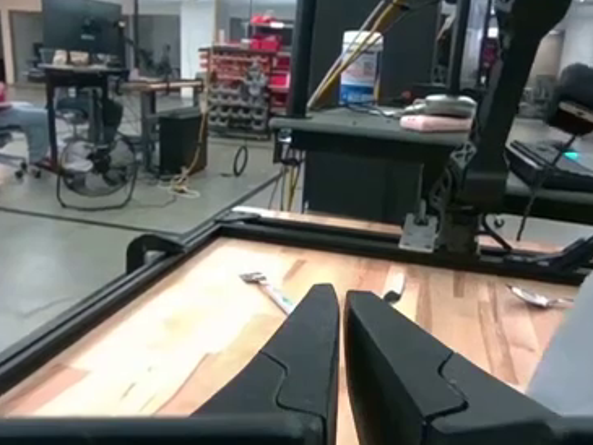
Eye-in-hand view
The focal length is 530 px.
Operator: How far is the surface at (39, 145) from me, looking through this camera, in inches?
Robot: 139.3 inches
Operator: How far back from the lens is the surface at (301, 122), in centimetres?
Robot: 107.9 centimetres
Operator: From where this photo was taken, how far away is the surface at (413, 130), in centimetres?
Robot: 98.2 centimetres
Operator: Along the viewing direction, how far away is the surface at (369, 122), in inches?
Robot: 41.9 inches
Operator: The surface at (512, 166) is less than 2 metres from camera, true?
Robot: Yes
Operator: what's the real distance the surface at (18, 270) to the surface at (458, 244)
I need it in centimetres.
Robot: 228.8 centimetres
